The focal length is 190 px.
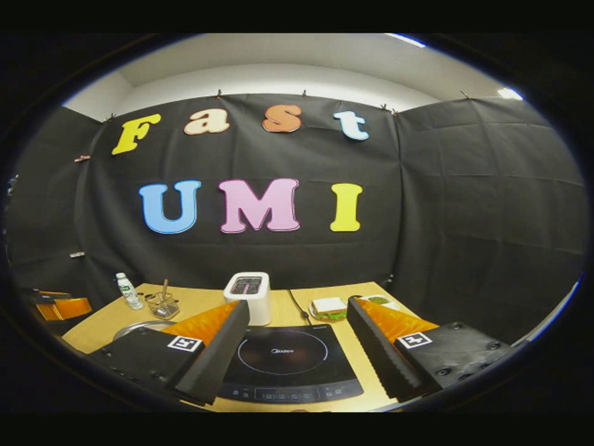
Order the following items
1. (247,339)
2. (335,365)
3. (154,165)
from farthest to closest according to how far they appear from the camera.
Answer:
(154,165)
(247,339)
(335,365)

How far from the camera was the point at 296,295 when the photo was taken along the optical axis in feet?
2.394

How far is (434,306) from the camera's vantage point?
2.150ft

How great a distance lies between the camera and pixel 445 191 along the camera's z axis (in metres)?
0.652

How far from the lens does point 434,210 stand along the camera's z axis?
72.9cm

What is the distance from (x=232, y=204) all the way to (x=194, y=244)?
0.930 feet

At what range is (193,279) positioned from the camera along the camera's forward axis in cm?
78.9

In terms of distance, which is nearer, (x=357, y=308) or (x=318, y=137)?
(x=357, y=308)

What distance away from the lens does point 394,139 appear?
889 mm

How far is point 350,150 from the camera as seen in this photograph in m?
0.848

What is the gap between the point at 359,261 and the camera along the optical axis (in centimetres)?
90.7

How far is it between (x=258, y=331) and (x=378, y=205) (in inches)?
32.76

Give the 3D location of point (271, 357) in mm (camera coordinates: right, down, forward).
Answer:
(-58, 347, 315)

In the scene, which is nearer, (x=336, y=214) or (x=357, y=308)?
(x=357, y=308)

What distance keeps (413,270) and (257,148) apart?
1.049 m

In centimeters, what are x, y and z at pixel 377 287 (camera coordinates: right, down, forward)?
(38.4, 33.7, 78.2)

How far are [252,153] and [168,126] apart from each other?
59.5 cm

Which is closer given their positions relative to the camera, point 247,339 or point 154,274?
point 247,339

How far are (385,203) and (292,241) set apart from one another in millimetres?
539

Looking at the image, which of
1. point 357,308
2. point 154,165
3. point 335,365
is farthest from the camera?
point 154,165

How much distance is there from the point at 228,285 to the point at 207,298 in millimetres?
250

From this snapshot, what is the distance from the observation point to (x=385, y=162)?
887 millimetres

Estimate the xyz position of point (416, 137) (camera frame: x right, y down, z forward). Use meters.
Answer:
(0.660, -0.565, 0.752)
